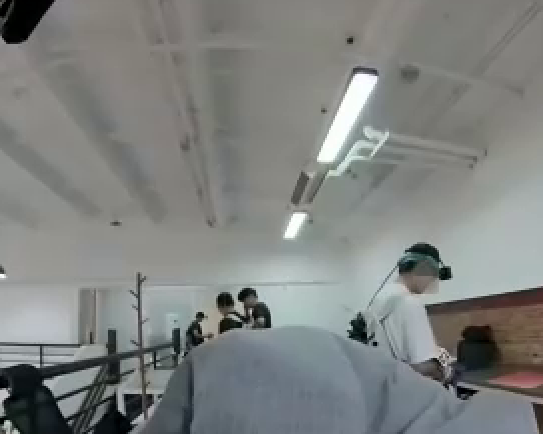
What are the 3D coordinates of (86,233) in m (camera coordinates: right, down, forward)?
(-4.428, 0.240, 6.687)

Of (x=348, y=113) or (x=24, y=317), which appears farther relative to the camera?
(x=24, y=317)

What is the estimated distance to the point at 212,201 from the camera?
5.522 metres

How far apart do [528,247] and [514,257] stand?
0.201 metres

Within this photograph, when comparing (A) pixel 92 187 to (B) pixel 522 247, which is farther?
(A) pixel 92 187

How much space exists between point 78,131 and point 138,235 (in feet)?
12.297

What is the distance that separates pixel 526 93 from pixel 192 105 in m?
3.344

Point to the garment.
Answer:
(272,427)

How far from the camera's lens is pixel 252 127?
3750 mm

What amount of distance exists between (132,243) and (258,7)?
5.894 metres

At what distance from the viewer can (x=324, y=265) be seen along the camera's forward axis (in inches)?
270.30

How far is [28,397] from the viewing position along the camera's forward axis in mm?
1284

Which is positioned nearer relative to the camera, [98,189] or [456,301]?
[456,301]

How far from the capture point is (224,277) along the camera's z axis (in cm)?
667.5

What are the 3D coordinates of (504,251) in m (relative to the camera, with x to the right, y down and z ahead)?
(2.378, 0.251, 2.631)

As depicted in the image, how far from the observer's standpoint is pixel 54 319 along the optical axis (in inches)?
237.69

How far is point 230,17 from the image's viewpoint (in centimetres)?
234.6

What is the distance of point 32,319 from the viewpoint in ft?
19.320
